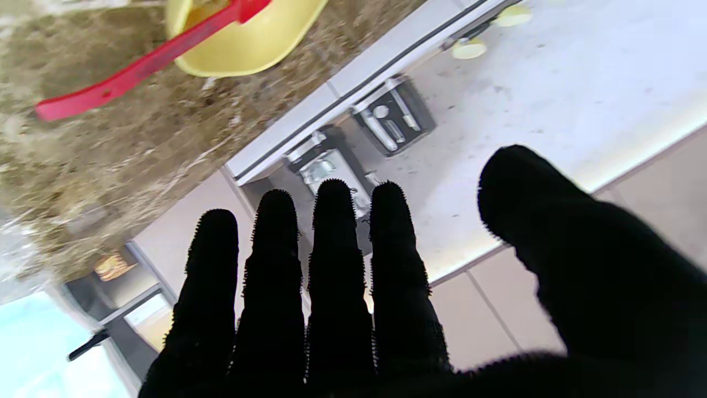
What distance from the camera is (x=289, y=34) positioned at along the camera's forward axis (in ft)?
0.686

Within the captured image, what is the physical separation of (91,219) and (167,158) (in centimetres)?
12.5

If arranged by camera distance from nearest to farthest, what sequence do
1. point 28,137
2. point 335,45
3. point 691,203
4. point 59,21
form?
point 59,21, point 28,137, point 335,45, point 691,203

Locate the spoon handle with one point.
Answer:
(138,66)

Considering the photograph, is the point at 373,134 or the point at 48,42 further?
the point at 373,134

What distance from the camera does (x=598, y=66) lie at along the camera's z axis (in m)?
0.446

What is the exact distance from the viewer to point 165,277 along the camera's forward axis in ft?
1.659

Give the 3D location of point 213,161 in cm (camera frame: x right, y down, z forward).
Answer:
(-18.3, -5.1, 42.4)

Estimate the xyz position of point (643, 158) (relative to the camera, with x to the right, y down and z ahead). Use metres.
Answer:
(0.433, -0.056, 0.429)

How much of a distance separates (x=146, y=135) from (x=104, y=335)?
0.447 m

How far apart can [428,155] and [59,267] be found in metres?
0.569

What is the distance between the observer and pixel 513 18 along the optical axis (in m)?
0.472

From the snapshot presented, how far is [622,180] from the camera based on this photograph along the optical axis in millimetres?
432

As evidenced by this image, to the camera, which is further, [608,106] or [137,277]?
[137,277]

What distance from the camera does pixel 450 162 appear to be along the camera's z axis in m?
0.480

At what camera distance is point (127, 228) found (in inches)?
17.70

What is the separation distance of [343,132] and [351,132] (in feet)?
0.048

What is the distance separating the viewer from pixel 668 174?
0.422 metres
